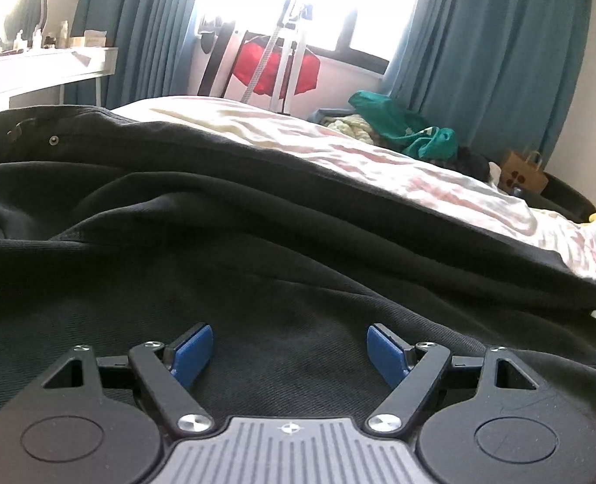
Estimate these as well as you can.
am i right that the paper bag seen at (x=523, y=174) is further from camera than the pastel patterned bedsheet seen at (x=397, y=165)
Yes.
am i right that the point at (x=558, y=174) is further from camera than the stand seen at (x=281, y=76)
Yes.
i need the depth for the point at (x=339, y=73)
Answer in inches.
It's about 69.2 in away.
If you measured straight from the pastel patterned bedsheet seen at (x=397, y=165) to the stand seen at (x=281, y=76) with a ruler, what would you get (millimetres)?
Looks like 830 mm.
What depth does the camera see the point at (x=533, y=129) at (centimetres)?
The depth is 169.4 cm.
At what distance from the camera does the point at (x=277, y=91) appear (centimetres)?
Estimated at 126.8 cm.
